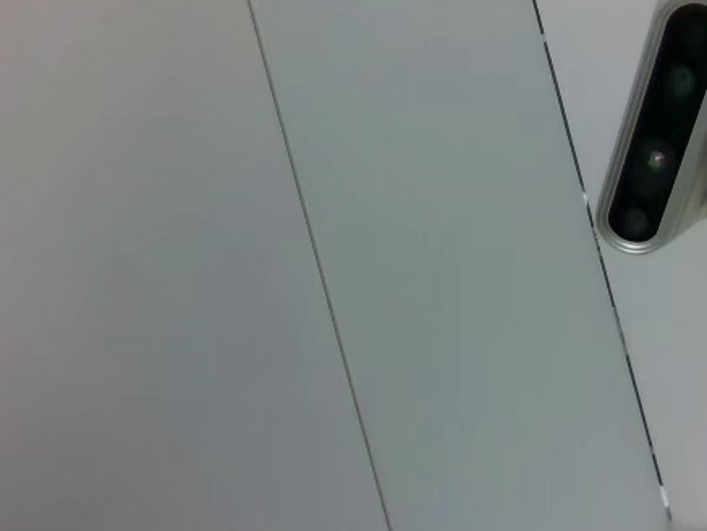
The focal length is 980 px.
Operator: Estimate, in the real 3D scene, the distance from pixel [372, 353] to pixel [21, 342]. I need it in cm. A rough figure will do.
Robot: 24 cm
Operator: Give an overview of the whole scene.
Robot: A plain, pale grey surface fills most of the view, crossed by two thin dark lines that slant from the top down towards the right. At the upper right, part of a silver device with a rounded end and a glossy black front is visible. No other separate objects can be seen.
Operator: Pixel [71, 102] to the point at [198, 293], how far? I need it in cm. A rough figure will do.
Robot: 11 cm
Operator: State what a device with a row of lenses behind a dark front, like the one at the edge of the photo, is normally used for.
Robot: It looks like a camera or depth sensor, which is normally used for capturing images or sensing the shape of a scene.
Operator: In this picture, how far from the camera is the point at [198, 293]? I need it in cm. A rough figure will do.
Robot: 48 cm
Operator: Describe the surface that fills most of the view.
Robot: It is a smooth, plain, pale grey surface divided by two slanting lines.
